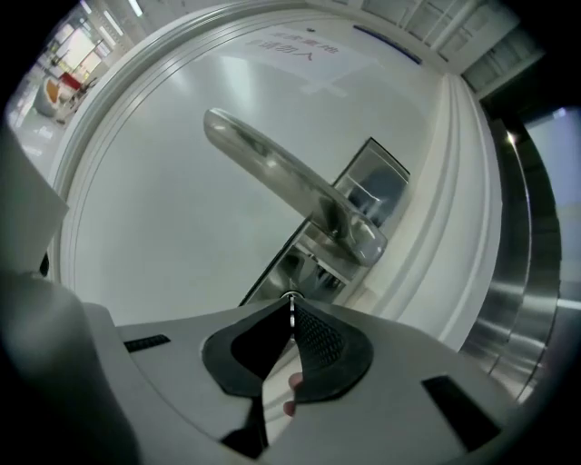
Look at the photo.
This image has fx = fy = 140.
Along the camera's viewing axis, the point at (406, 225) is 11.8 cm out.
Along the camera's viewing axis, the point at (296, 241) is 11.6 cm out.
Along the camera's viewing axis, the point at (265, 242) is 12.8 cm out.
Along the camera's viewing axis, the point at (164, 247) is 12.4 cm out.
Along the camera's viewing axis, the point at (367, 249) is 6.6 cm out.
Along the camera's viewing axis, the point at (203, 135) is 13.0 cm out.
